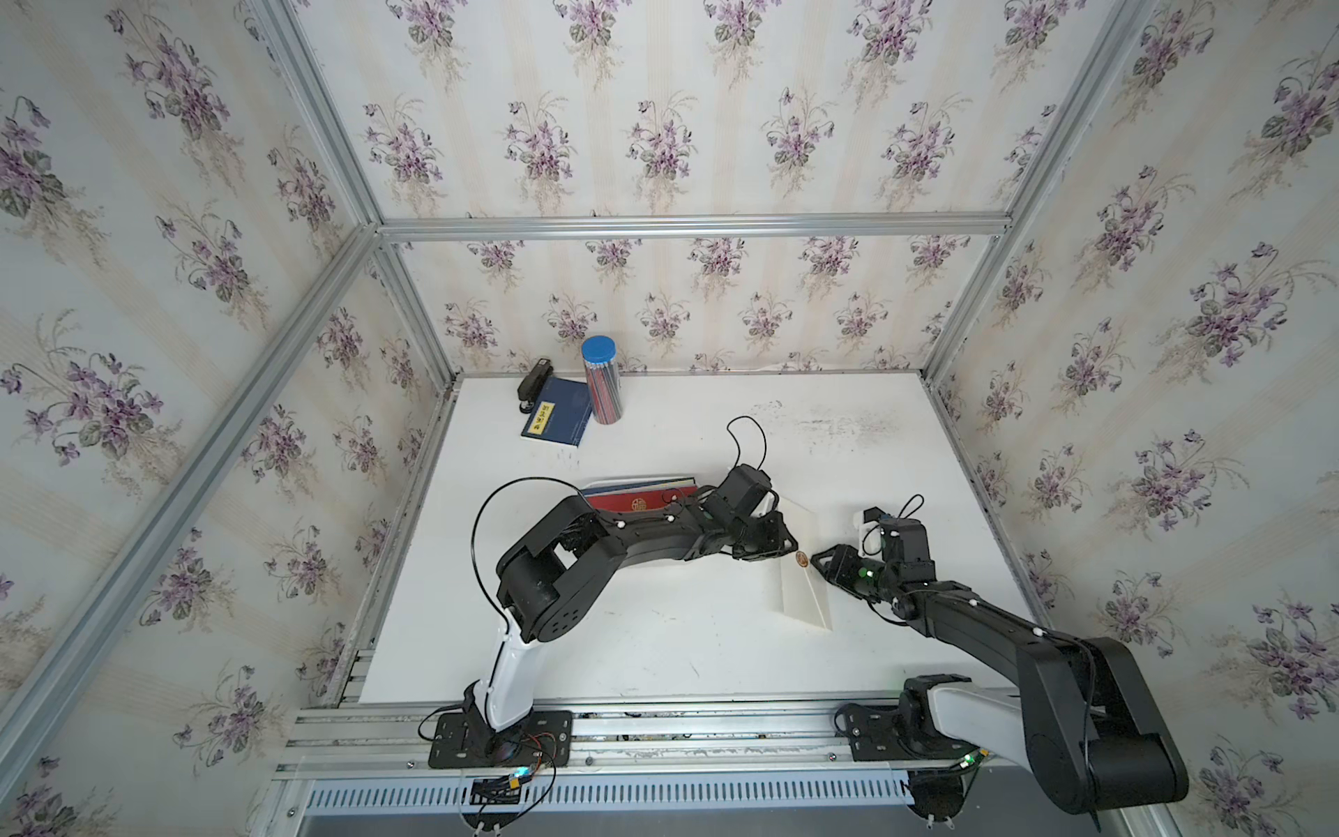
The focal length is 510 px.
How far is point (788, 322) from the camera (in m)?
1.18
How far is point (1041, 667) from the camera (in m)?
0.44
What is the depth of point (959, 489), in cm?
105.4
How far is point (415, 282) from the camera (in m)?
1.07
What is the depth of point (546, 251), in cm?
103.0
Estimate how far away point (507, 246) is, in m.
1.02
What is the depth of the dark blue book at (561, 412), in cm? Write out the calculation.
Real span: about 13.1 cm
Edges: (535, 402), (587, 421)
Apparent span = sqrt((587 - 535)^2 + (421 - 402)^2) = 55 px
Distance = focal length * real span / apparent span = 510 * 13.1 / 55 = 121.5 cm
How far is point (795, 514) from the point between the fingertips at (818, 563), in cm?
10.3
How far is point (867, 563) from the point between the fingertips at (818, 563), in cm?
12.4
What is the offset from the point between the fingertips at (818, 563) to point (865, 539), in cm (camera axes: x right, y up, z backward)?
4.6, 6.6, 10.4
